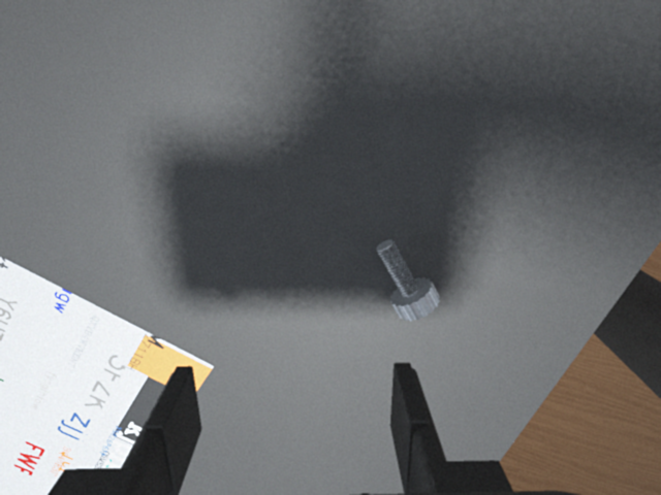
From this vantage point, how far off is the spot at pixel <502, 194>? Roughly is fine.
17 centimeters
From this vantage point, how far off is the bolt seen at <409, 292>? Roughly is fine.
17 centimeters
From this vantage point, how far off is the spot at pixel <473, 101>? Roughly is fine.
15 centimeters
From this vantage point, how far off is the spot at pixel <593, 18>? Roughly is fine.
14 centimeters
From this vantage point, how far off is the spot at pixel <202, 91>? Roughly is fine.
15 centimeters
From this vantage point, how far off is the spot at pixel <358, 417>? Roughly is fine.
21 centimeters
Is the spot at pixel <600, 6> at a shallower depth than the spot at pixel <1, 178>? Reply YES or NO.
YES
